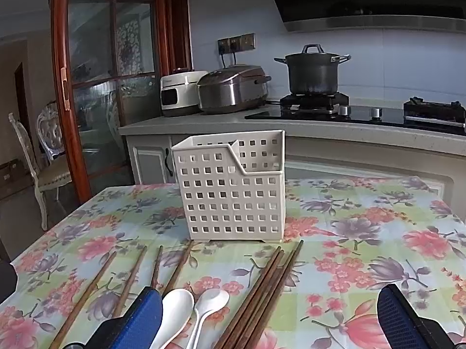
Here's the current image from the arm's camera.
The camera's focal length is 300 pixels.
Sweeping your eyes across from the left edge, would the dark pot located at 313,73 be seen before or after the midpoint?
after

Assuming x increases rightward, does the dark pot located at 313,73 have a larger x-coordinate than the image's centre pixel?
yes

